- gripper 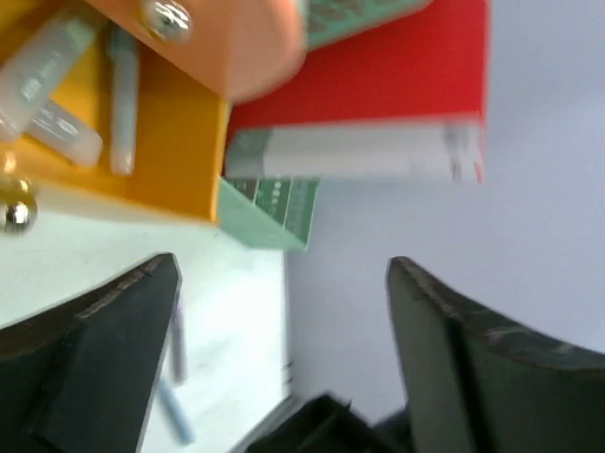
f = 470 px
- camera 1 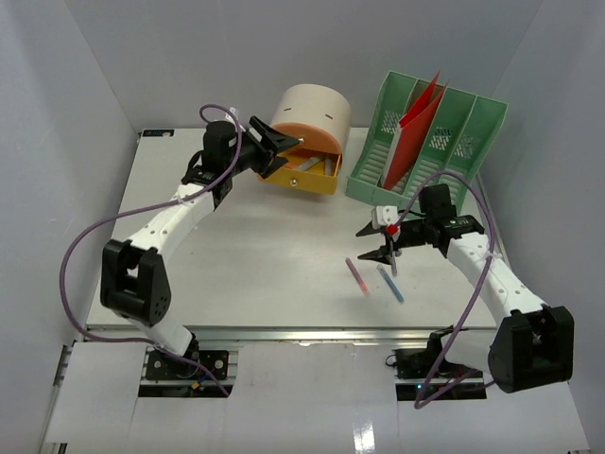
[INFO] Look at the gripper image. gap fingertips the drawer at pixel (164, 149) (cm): 18.2
